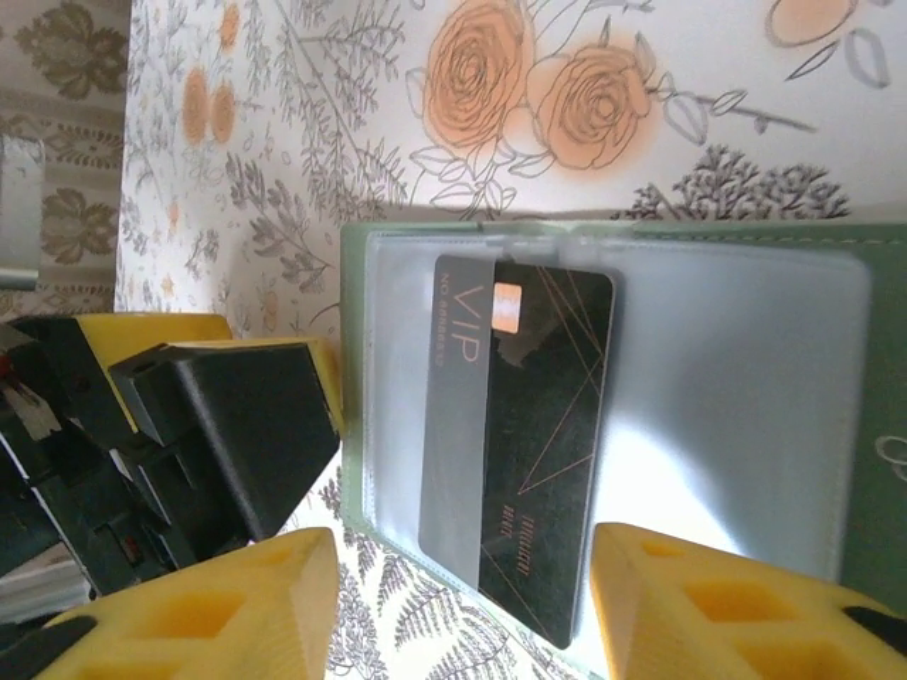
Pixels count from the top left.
What's the move from fingertips to the card holder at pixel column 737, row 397, per gripper axis?
a. 2.0 inches to the left, 0.7 inches up, 0.7 inches forward
b. 2.0 inches to the right, 0.7 inches up, 0.7 inches forward
=> b
How far left or right should I steer the arm to line up with the credit card?
a. 0.8 inches to the left
b. 0.8 inches to the right
=> b
What's the along-axis gap between the gripper tips and the credit card?
a. 11.3 inches
b. 5.9 inches
c. 1.6 inches
d. 3.1 inches
=> c
